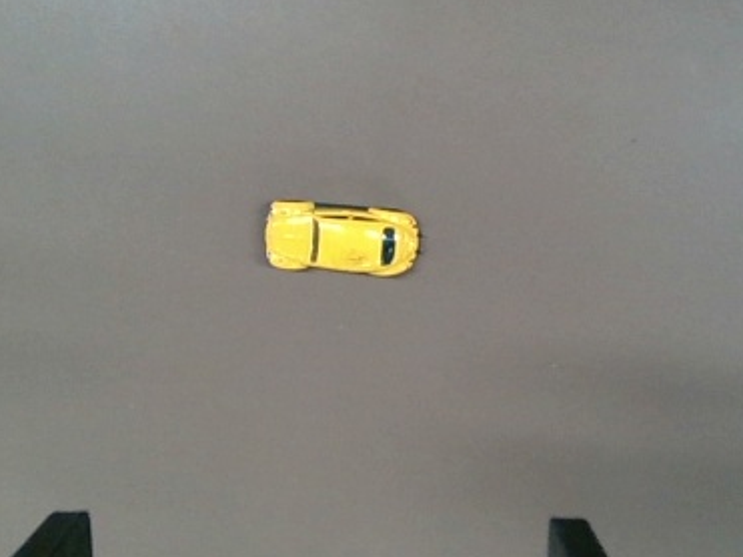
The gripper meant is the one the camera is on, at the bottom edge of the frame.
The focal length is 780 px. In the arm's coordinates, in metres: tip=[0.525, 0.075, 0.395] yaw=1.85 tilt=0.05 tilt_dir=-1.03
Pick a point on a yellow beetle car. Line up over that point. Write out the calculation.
Yellow beetle car: pixel (361, 239)
Where the gripper would land: (380, 269)
Offset right in the picture ≈ -0.011 m
Offset up in the picture ≈ 0.022 m
Picture right, in the arm's axes = (cos(yaw), sin(yaw)) = (cos(1.85), sin(1.85)) = (-0.276, 0.961)
Picture up, in the arm's axes = (-sin(yaw), cos(yaw)) = (-0.961, -0.276)
Move = offset right × picture right + offset up × picture up = -0.011 × (-0.276, 0.961) + 0.022 × (-0.961, -0.276) = (-0.018, -0.017) m
Target = tip + move = (0.525, 0.075) + (-0.018, -0.017) = (0.507, 0.058) m
Distance to move = √((-0.018)² + (-0.017)²) = 0.025 m
Already lined up (within 0.02 m)? 0.025 ≥ 0.02, so no
